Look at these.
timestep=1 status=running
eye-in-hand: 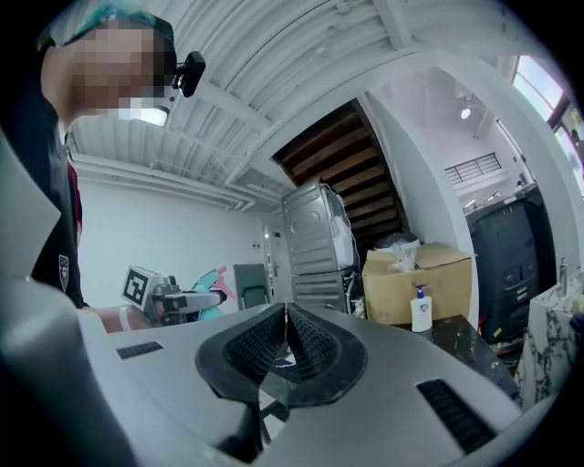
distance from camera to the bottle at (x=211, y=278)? 242 mm
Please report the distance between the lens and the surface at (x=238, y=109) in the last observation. 1061 mm
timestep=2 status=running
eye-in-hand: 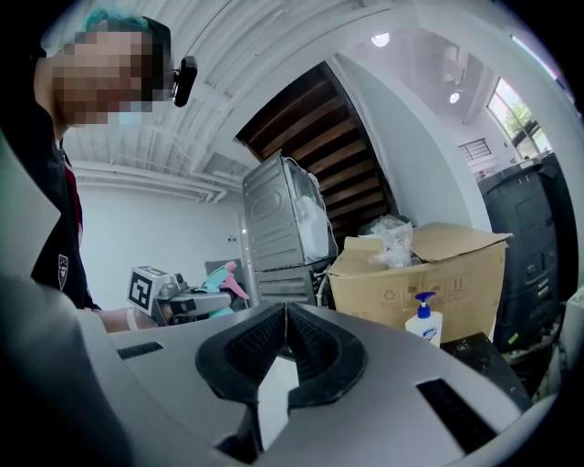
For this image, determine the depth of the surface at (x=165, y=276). 202 mm
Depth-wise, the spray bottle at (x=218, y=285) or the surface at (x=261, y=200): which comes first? the spray bottle at (x=218, y=285)
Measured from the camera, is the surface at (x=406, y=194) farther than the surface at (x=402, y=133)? yes
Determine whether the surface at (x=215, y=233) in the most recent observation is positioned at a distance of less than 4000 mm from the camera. yes
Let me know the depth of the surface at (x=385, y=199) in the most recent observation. 1757 mm
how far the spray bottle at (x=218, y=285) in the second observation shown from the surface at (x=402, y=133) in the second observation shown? 1201 mm
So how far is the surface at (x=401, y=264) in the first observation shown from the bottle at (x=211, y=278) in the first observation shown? 836 mm
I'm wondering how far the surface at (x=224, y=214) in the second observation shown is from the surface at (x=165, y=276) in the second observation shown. 2621 mm
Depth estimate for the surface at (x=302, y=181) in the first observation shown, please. 2051 mm
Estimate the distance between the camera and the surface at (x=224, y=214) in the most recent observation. 2551 mm
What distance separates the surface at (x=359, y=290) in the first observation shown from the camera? 1083 mm
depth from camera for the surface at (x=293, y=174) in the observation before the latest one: 1948 mm
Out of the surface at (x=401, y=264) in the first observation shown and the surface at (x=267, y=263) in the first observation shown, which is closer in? the surface at (x=401, y=264) in the first observation shown
